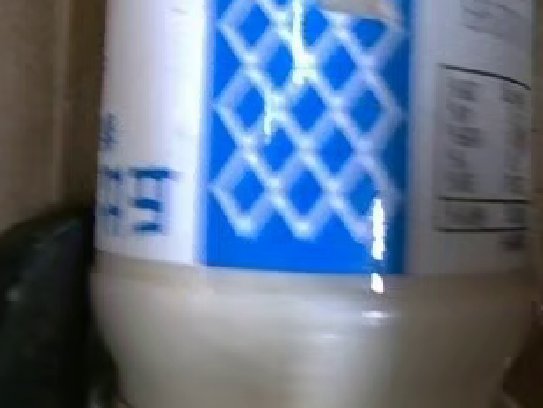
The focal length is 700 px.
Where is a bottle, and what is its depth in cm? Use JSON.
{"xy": [315, 284], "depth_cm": 6.8}
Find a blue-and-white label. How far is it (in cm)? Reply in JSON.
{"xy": [318, 102], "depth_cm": 7.0}
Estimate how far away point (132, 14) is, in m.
0.079
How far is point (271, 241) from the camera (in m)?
0.070
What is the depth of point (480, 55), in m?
0.074
